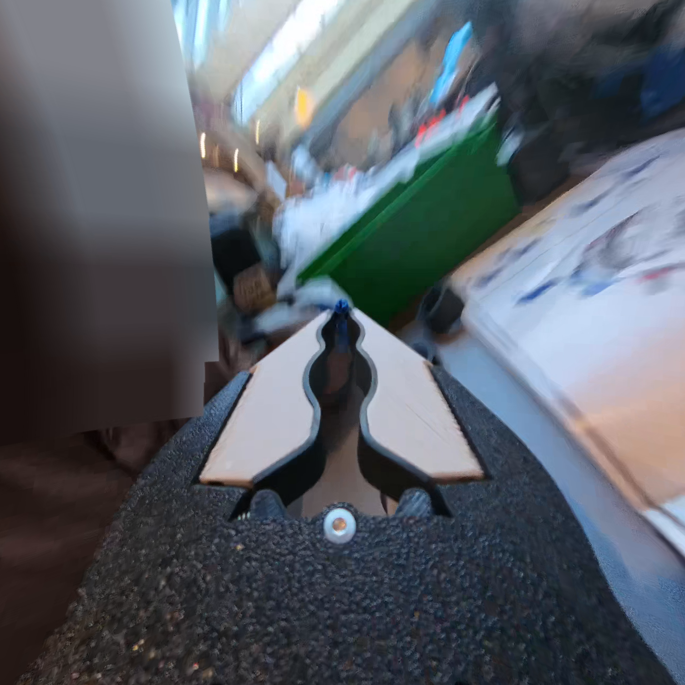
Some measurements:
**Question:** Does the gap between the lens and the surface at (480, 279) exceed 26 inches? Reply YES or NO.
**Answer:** NO

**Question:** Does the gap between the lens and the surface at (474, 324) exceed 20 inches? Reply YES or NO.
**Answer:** NO

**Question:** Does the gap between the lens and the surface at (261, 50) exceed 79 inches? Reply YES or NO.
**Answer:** YES

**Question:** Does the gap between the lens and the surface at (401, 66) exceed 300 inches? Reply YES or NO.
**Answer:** NO

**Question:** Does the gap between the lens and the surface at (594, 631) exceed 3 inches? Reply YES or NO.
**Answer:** NO

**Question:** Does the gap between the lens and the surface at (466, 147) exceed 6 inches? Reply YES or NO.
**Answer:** YES

